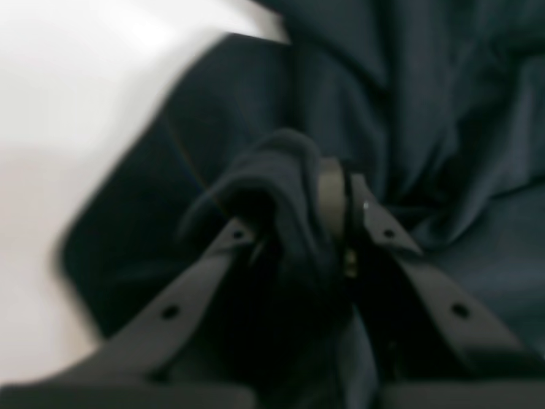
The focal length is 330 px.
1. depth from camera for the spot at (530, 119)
16 cm
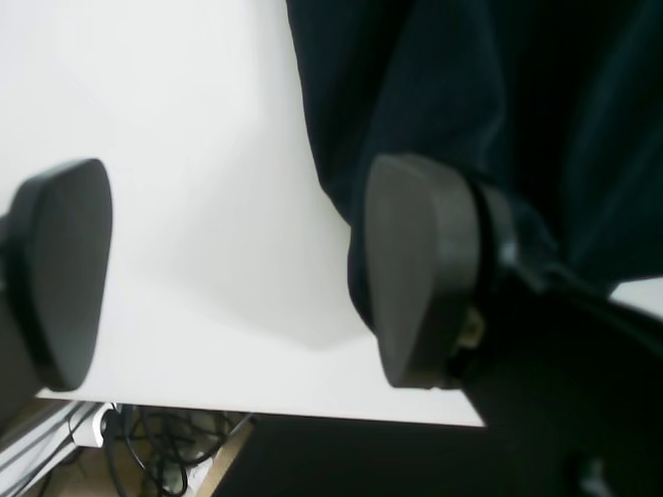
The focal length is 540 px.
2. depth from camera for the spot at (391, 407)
24 cm
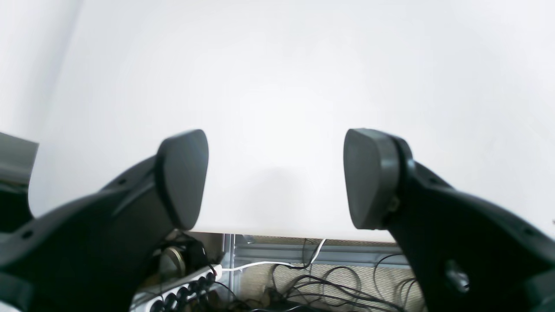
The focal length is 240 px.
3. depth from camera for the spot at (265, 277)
94 cm
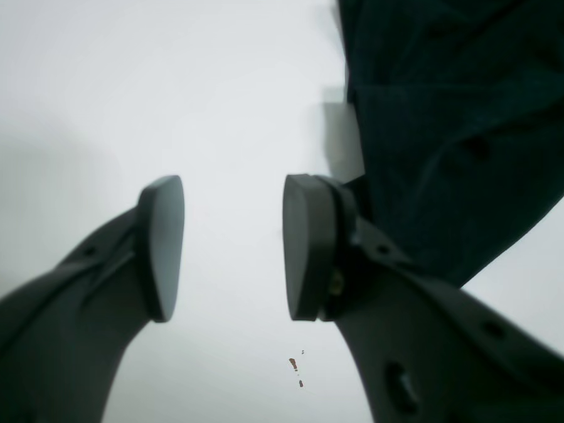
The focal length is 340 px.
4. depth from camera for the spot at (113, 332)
8 cm
